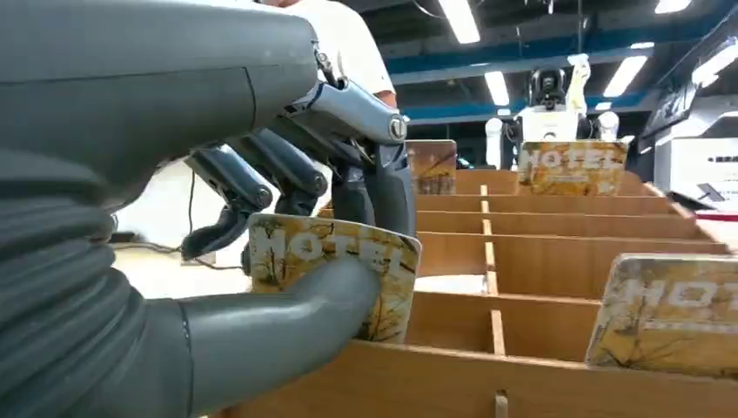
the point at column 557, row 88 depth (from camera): 1.9 m
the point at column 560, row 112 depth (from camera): 1.8 m
